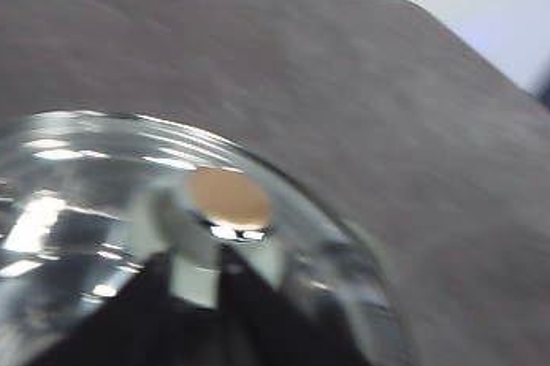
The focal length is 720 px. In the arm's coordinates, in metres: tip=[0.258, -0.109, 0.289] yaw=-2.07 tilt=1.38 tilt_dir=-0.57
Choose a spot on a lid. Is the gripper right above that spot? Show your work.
Lid: pixel (40, 236)
Where the gripper would land: below the image
Gap right in the image ≈ -0.026 m
Gap up in the image ≈ 0.161 m
Image right, in the arm's axes = (cos(yaw), sin(yaw)) = (cos(-2.07), sin(-2.07)) = (-0.479, -0.878)
Image up, in the arm's axes = (-sin(yaw), cos(yaw)) = (0.878, -0.479)
Move = gap right · image right + gap up · image up = -0.026 · (-0.479, -0.878) + 0.161 · (0.878, -0.479) = (0.154, -0.054) m
New position = tip + move = (0.258, -0.109) + (0.154, -0.054) = (0.412, -0.163) m
Distance to move = √(0.154² + (-0.054)²) = 0.163 m
Lined up (within 0.02 m)? 0.163 ≥ 0.02, so no
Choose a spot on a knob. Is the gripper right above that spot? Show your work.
Knob: pixel (230, 200)
Where the gripper would land: below the image
Gap right in the image ≈ 0.039 m
Gap up in the image ≈ 0.125 m
Image right, in the arm's axes = (cos(yaw), sin(yaw)) = (cos(-2.07), sin(-2.07)) = (-0.479, -0.878)
Image up, in the arm's axes = (-sin(yaw), cos(yaw)) = (0.878, -0.479)
Move = gap right · image right + gap up · image up = 0.039 · (-0.479, -0.878) + 0.125 · (0.878, -0.479) = (0.091, -0.094) m
New position = tip + move = (0.258, -0.109) + (0.091, -0.094) = (0.349, -0.203) m
Distance to move = √(0.091² + (-0.094)²) = 0.131 m
Lined up (within 0.02 m)? 0.131 ≥ 0.02, so no
